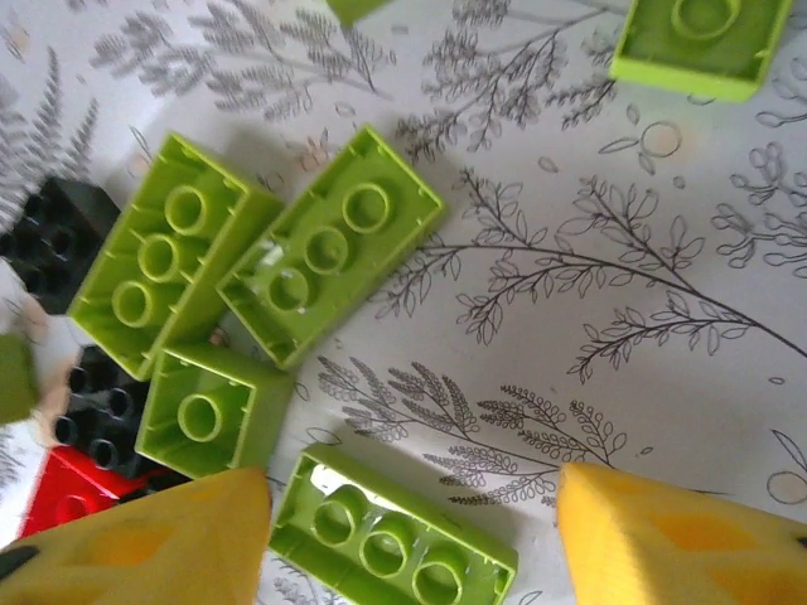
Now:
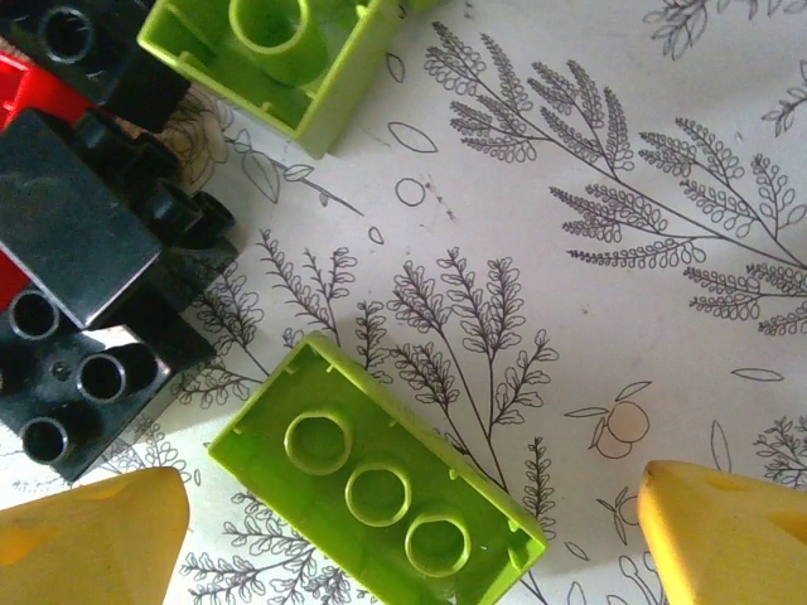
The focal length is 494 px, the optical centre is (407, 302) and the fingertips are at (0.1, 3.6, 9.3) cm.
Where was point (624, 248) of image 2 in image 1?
[490, 490]
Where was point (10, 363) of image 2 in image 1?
out of view
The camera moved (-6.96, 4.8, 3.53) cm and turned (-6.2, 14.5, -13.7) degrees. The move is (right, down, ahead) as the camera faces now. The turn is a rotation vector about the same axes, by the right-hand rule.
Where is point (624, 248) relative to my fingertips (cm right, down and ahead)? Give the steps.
In image 1: (490, 490)
Lens distortion: small
With the camera's turn undone = (490, 490) rotated by (6.2, -14.5, 13.7) degrees = (325, 430)
Shift in x = 325 − 624 = -299 px
Pixels from centre = 325 − 407 = -82 px
Depth = (focal length × move right − pixels from centre × move ahead) ÷ shift = (494 × (-6.96) − (-82) × 3.53) ÷ (-299) = (-3438.24 − (-289.46)) ÷ (-299) = -3148.78 ÷ (-299) = 10.5 cm
Right of the camera = (x − centre x) × depth ÷ focal length = (624 − 407) × 10.5 ÷ 494 = 4.6 cm
Down from the camera = (y − centre y) × depth ÷ focal length = (248 − 302) × 10.5 ÷ 494 = -1.1 cm
From the fingertips = (right, down, depth) − fingertips = (4.6, -1.1, 10.5) − (0.1, 3.6, 9.3) = (4.5, -4.7, 1.2) cm
Would closing now pinch that exact spot? no
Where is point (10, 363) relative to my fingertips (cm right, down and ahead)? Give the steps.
In image 1: out of view, so can't triangulate
Depth ≈ 9.0 cm
Right of the camera = (x − centre x) × depth ÷ focal length = (10 − 407) × 9.0 ÷ 494 = -7.2 cm
Down from the camera = (y − centre y) × depth ÷ focal length = (363 − 302) × 9.0 ÷ 494 = 1.1 cm
From the fingertips = (right, down, depth) − fingertips = (-7.2, 1.1, 9.0) − (0.1, 3.6, 9.3) = (-7.3, -2.5, -0.3) cm
Would closing now pinch that exact spot? no
